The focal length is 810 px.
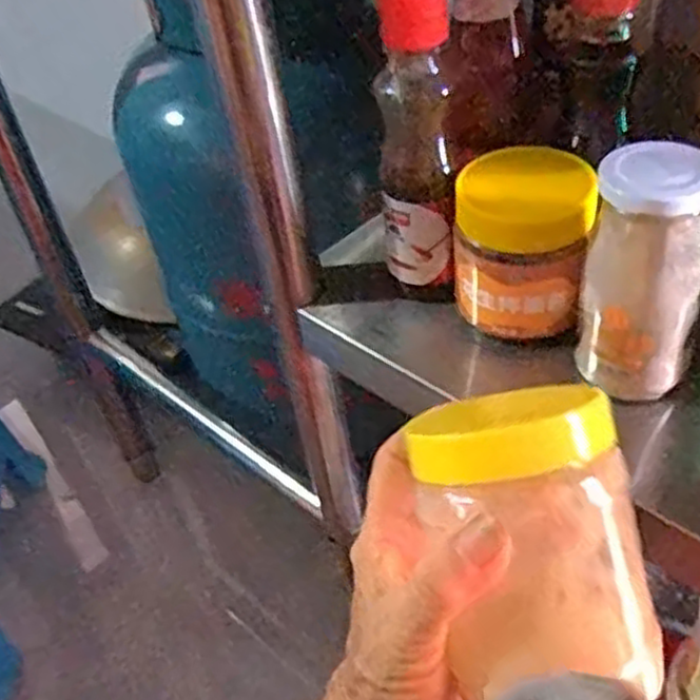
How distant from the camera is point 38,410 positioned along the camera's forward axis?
1.16 meters

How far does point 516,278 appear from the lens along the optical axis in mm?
412

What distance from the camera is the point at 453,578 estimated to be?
25.3 cm

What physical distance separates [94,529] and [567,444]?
0.87 m

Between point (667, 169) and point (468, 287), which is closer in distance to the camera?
point (667, 169)

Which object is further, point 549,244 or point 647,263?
point 549,244

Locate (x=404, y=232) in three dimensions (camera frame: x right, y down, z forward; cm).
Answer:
(3.0, -6.5, 44.9)

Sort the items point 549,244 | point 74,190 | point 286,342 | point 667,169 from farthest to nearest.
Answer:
point 74,190, point 286,342, point 549,244, point 667,169

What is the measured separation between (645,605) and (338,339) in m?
0.26

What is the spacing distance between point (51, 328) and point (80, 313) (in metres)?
0.06

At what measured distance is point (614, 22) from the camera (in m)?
0.39

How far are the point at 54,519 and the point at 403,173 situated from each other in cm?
77.1

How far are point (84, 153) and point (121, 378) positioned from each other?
0.81 meters

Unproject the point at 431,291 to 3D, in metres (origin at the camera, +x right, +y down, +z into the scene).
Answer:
(0.048, -0.034, 0.474)

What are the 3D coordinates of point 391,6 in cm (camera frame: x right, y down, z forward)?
(1.9, -15.9, 37.5)

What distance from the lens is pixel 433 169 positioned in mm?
424

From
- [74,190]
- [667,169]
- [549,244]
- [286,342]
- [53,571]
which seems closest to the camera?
[667,169]

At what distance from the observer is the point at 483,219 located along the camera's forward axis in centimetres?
41.0

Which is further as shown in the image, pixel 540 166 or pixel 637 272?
pixel 540 166

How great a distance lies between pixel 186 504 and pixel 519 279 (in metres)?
0.70

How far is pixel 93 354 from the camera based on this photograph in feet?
3.78

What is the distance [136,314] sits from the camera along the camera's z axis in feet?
3.61

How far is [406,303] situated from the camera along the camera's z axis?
480 millimetres
